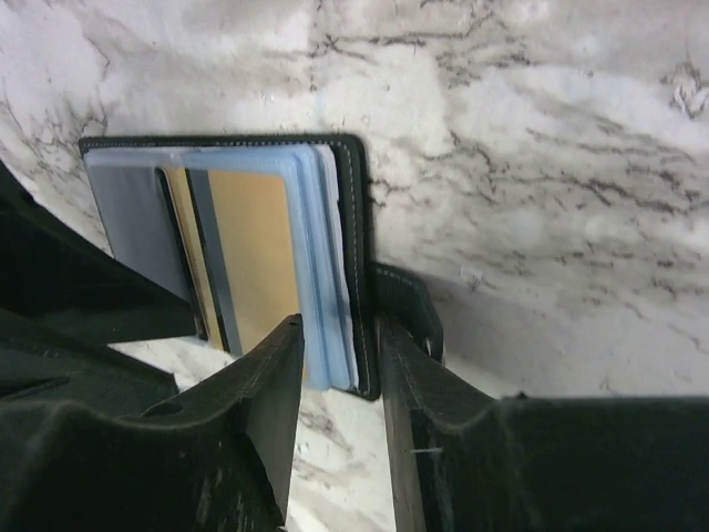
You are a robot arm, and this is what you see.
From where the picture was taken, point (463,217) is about one hundred twenty-eight millimetres away.
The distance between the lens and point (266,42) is one hundred forty millimetres.
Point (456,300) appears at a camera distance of one hundred forty millimetres.
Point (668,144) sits ninety-six millimetres from the camera.
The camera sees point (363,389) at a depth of one hundred seventy millimetres.
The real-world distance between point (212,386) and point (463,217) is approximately eighty-three millimetres.
